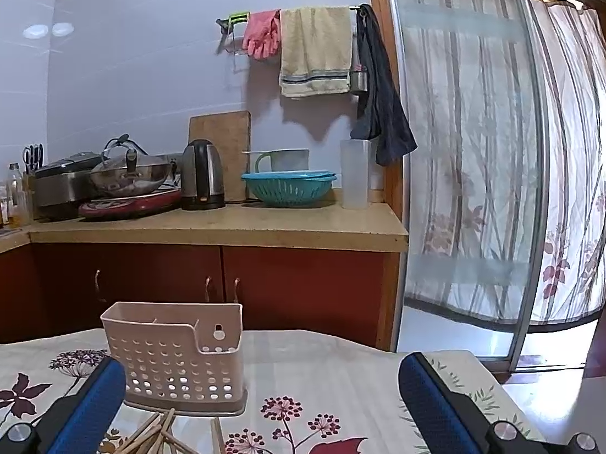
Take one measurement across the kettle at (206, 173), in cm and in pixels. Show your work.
True size ≈ 14.0 cm
Edge pixels: (181, 175), (223, 173)
Apparent size = √((223 − 181)² + (175 − 173)²) = 42 px
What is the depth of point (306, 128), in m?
1.171
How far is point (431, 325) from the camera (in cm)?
142.9
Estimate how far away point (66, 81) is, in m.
1.394
